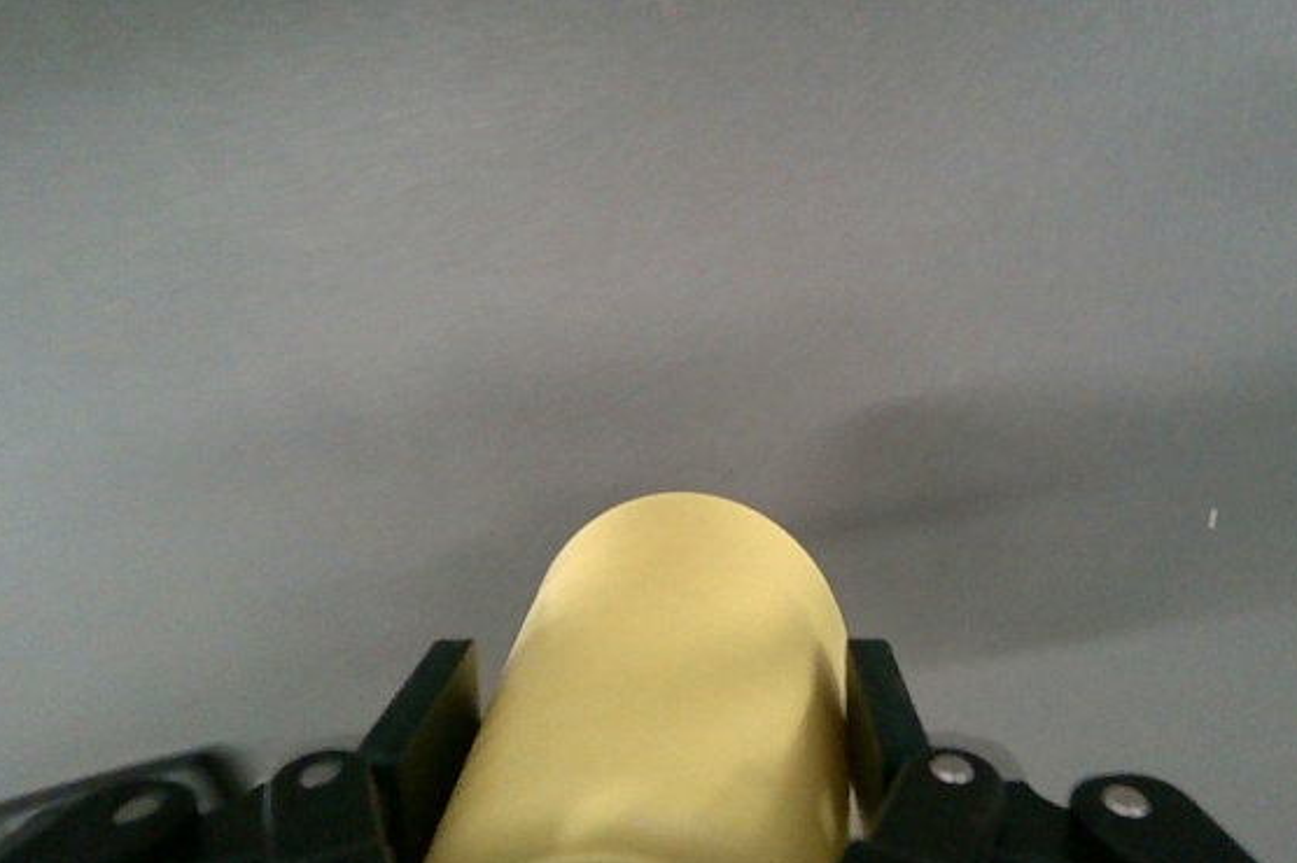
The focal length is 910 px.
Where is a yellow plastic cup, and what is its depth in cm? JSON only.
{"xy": [656, 784], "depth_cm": 10.5}
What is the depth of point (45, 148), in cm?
27.1
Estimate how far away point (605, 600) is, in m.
0.15
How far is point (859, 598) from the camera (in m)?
0.27
